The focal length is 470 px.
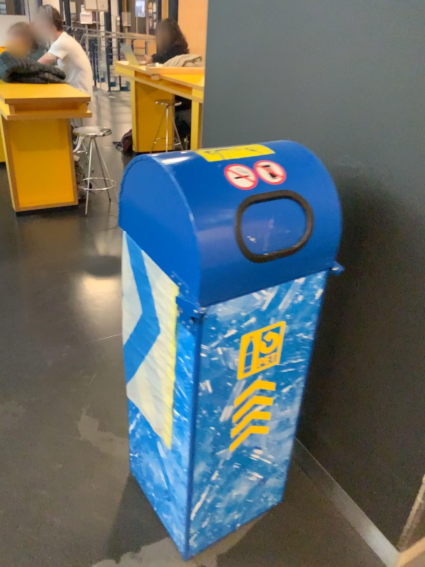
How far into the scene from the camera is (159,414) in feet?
4.06

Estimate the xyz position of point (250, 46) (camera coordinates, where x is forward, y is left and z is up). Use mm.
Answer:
(1444, -118, 710)

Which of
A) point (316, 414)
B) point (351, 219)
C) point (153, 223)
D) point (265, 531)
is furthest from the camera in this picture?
point (316, 414)

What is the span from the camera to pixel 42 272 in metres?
2.74

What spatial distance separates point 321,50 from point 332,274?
0.58 metres

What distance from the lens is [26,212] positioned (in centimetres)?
350

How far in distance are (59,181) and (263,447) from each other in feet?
9.58

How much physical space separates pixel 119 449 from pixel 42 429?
302 millimetres

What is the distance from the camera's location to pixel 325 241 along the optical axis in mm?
1005

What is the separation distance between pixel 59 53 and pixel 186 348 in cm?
350

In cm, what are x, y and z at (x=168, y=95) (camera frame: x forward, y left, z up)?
(446, 41, 173)

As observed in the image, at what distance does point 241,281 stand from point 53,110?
2.40 metres

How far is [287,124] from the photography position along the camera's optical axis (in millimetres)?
1355

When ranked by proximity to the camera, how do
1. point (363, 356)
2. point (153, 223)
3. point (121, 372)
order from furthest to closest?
point (121, 372) > point (363, 356) > point (153, 223)

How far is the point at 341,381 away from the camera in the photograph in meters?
1.37

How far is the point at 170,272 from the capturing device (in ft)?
3.19

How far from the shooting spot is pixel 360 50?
1081mm

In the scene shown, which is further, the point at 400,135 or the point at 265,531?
the point at 265,531

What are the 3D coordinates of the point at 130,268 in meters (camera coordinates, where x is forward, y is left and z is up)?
(1.10, 0.19, 0.02)

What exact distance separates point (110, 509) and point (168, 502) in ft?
0.69

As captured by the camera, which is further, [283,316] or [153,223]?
[283,316]

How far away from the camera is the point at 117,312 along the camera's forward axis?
237cm

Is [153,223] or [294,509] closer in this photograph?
[153,223]
